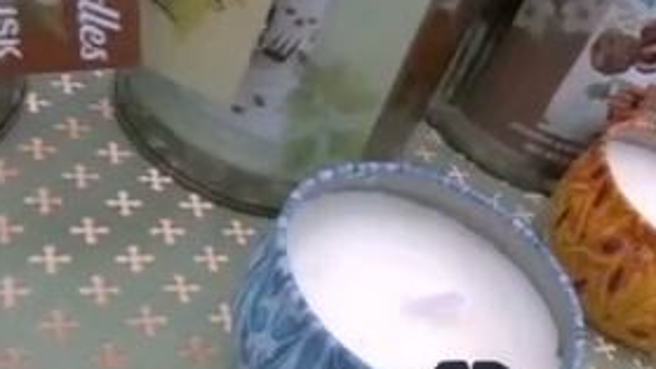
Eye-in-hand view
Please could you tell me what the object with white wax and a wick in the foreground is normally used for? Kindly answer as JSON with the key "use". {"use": "burning to give light, and often a pleasant scent"}
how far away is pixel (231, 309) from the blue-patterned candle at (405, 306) 5 centimeters
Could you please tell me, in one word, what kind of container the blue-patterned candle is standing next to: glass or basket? Glass
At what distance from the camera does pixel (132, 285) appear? 16 centimeters
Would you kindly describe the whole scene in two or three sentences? Two candles in patterned round containers, one blue and one orange, sit on a greenish surface decorated with small pale and pinkish crosses. Behind them stand glass containers with picture labels, and part of a reddish-brown label with white lettering shows at the top left.
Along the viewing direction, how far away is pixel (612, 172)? 19 centimeters
